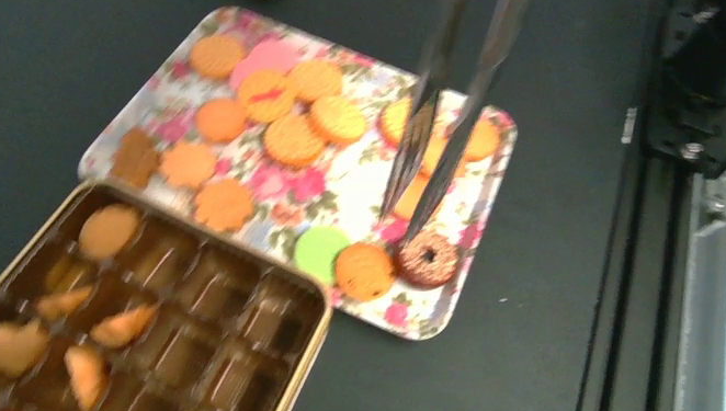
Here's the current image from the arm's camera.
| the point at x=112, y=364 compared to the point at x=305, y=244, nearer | the point at x=112, y=364 |
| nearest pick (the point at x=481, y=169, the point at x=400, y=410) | the point at x=400, y=410 |
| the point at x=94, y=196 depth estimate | 29.7 cm |
